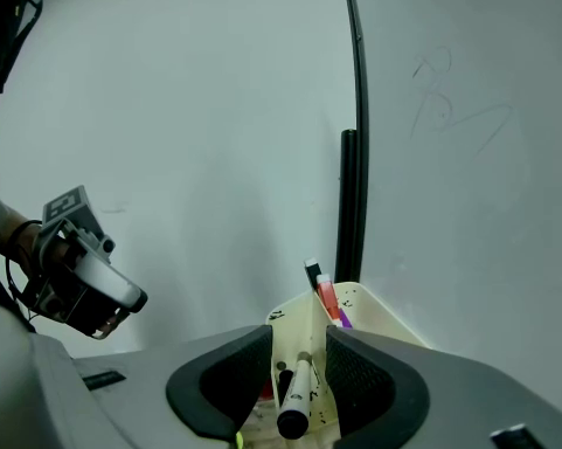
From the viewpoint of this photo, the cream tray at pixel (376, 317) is 13.6 cm away.
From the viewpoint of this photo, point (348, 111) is 59.3 cm away.
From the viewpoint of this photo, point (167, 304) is 60.4 cm away.
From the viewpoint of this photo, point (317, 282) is 16.1 cm away.
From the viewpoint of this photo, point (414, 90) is 8.9 cm away.
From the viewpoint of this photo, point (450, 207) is 7.4 cm away.
